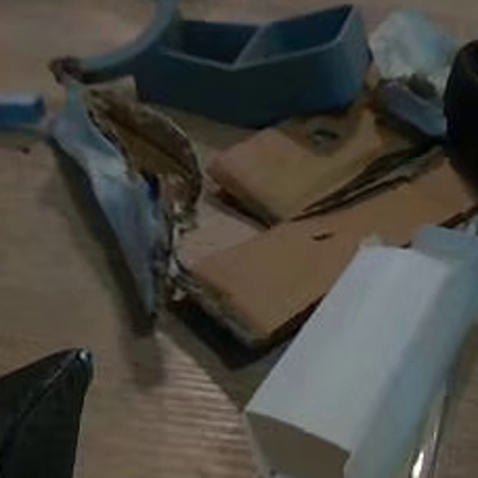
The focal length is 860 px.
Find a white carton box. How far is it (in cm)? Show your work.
Location: (370, 344)
Opposite edges: (280, 362), (417, 431)
Size in pixels = √((417 − 280)² + (431 − 362)²) = 153 px
Real size ≈ 3.9 cm
Distance from the camera = focal length × real size / size in pixels = 860 × 3.9 / 153 = 21.9 cm
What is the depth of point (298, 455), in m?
0.204
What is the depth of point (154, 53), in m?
0.343
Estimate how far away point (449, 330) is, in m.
0.236
